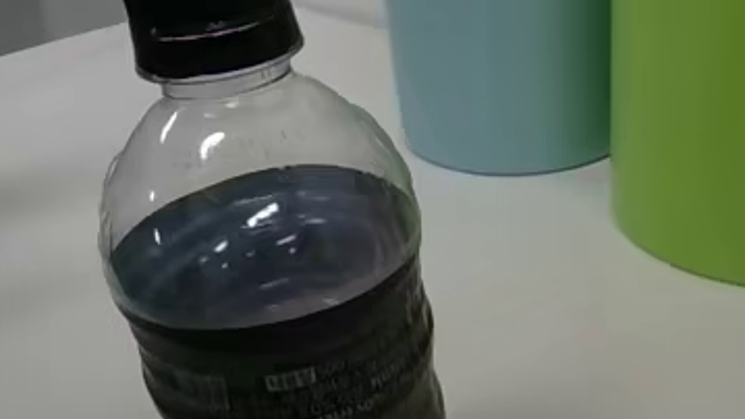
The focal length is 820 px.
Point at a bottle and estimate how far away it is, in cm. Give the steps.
Pixel: (266, 268)
Edges: (133, 333), (417, 262)
Size in the image = √((417 - 133)² + (333 - 262)²) = 293 px
Real size ≈ 6.0 cm
Depth = focal length · real size / size in the image = 820 · 6.0 / 293 = 16.8 cm
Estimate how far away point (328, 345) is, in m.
0.162
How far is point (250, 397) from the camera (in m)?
0.164
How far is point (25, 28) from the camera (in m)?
1.366
